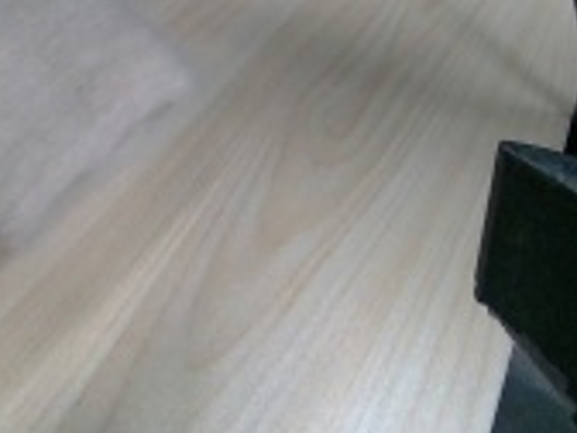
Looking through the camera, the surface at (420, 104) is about 26.5 centimeters away.
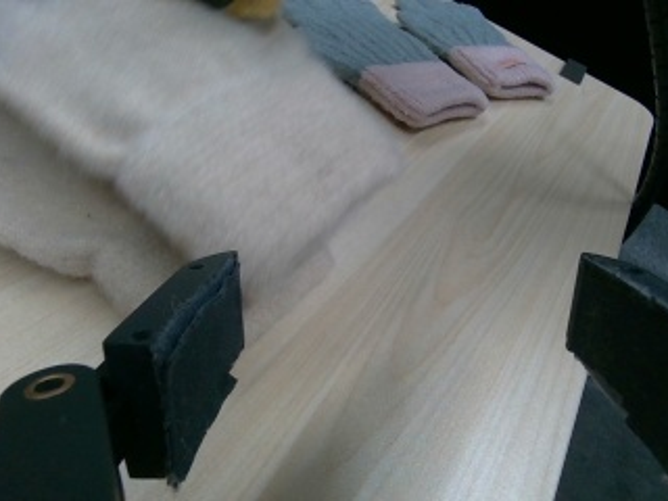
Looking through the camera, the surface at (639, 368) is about 7.6 centimeters away.
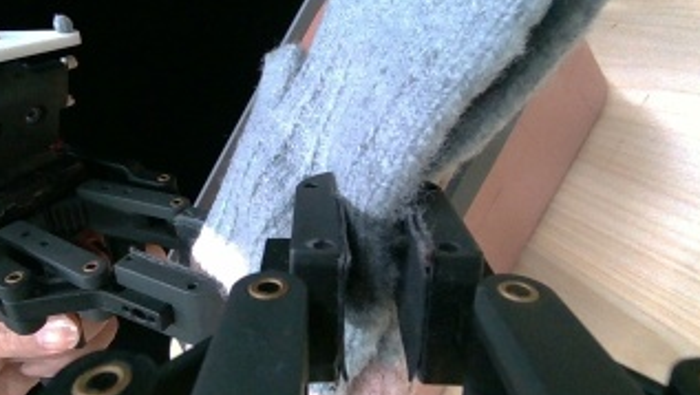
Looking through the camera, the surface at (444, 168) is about 9.9 centimeters away.
